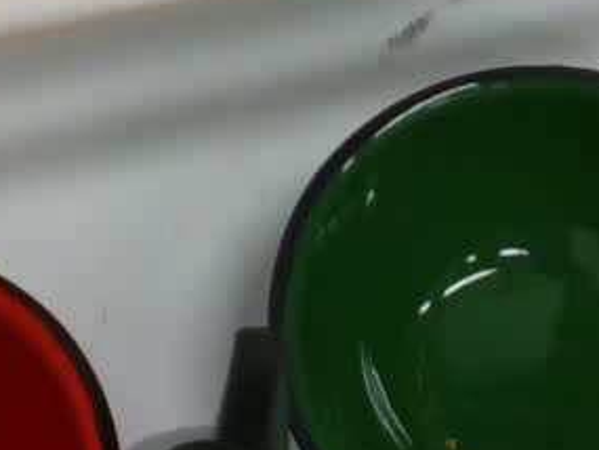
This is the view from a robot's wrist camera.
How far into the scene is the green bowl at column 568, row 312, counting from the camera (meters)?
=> It's 0.381 meters away.
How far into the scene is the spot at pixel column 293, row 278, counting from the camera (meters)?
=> It's 0.338 meters away.
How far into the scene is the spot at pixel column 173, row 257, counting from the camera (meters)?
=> It's 0.404 meters away.
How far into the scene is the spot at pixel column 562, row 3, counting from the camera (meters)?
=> It's 0.436 meters away.
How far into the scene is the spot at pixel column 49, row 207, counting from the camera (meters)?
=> It's 0.414 meters away.
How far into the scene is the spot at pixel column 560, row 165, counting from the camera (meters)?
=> It's 0.372 meters away.
